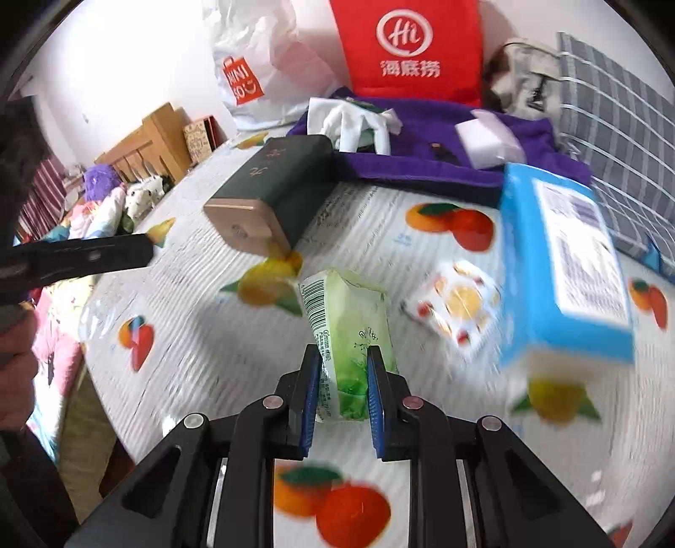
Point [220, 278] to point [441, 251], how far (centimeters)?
20.2 cm
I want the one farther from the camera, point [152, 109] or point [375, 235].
point [152, 109]
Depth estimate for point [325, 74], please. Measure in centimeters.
34.8 cm
